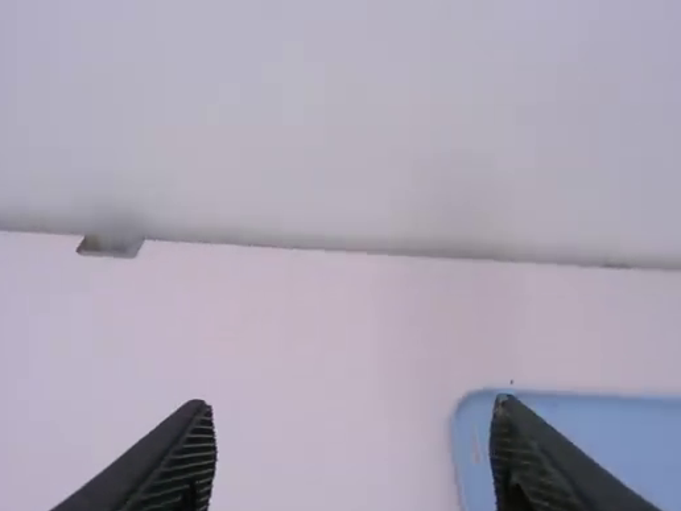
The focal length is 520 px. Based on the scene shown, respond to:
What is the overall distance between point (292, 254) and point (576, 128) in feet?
1.050

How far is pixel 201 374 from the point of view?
1.488 ft

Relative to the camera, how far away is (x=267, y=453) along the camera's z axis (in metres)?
0.403

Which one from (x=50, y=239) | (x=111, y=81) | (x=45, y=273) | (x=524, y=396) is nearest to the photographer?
(x=524, y=396)

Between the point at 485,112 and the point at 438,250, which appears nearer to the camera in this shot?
the point at 485,112

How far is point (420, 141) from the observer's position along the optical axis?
0.515m

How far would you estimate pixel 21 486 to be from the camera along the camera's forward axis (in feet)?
1.225

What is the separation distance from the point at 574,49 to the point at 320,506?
43.4cm

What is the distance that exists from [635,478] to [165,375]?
0.388 metres

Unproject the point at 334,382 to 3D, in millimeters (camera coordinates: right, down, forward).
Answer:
(-5, 110, 456)

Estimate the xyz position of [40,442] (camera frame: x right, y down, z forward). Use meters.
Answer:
(-0.228, 0.142, 0.397)

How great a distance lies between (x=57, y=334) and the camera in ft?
1.557

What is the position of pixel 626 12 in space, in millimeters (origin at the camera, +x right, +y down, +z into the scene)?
(245, -208, 429)

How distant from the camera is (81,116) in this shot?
0.507 meters

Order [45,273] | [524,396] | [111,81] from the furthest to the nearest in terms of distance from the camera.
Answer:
1. [45,273]
2. [111,81]
3. [524,396]

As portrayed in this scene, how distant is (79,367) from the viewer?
17.69 inches

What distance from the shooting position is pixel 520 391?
449mm

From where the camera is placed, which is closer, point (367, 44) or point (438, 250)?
point (367, 44)

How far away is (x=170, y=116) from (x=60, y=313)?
216 millimetres

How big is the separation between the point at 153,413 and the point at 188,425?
0.376 m

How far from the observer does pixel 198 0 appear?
43.3cm

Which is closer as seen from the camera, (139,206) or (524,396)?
(524,396)

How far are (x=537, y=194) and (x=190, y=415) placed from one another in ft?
1.745
